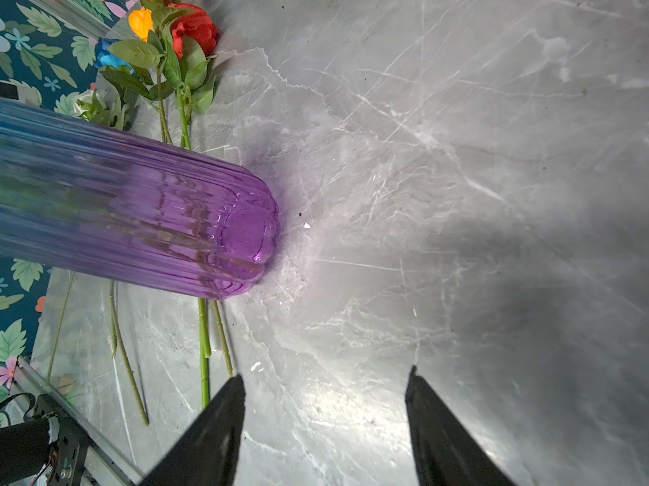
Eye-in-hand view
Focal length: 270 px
From the lens, the spot at (359, 177) is about 19.7 cm away.
The depth of the ribbed vase at (125, 201) is 15.8 cm.
Depth-wise, of the spot at (458, 198) and the spot at (76, 88), the nearer is the spot at (458, 198).
Of the spot at (643, 450) and the spot at (362, 327), the camera is closer to the spot at (643, 450).
The spot at (609, 34) is at a depth of 13.2 cm.
From the viewpoint of this photo, the spot at (390, 448) is 15.8 cm away.
